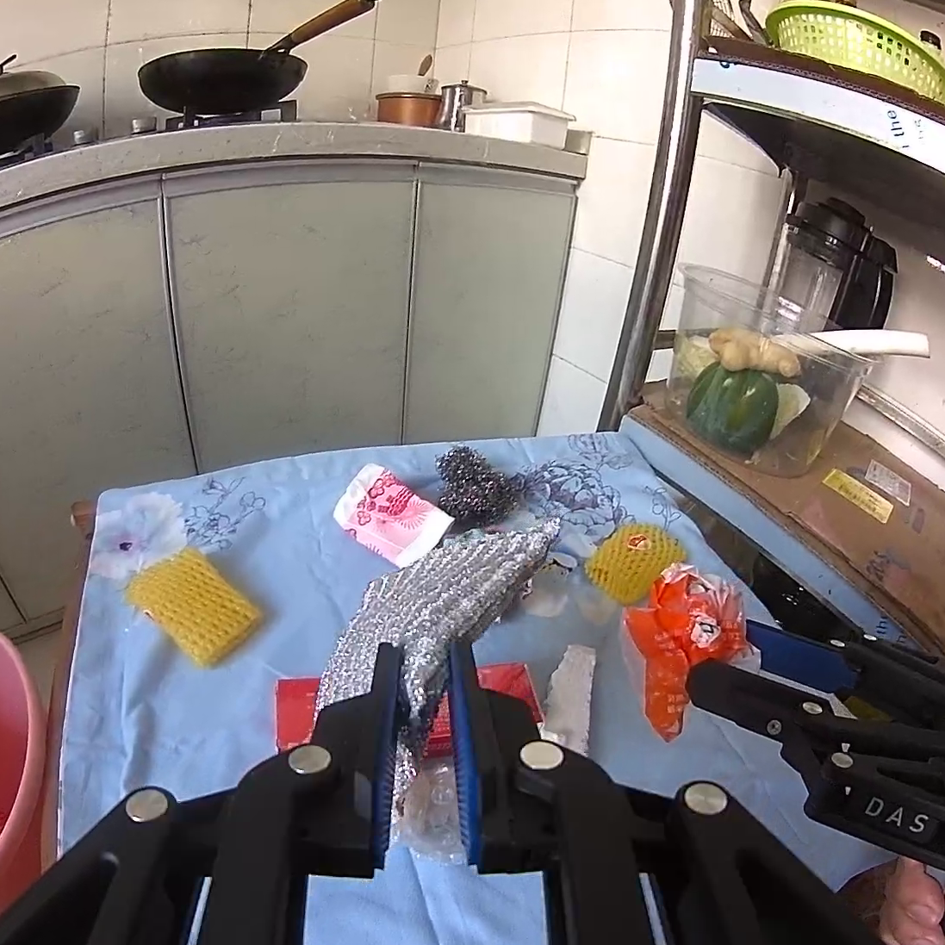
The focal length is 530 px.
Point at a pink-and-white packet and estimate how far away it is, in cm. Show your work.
Location: (378, 509)
Edges: (367, 548), (411, 490)
Apparent span = sqrt((411 - 367)^2 + (548 - 490)^2) = 73 px
Real span ≈ 5.2 cm
Depth = focal length * real span / apparent span = 530 * 5.2 / 73 = 37.8 cm
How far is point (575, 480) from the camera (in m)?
0.456
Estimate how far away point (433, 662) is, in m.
0.121
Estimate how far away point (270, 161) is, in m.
0.581
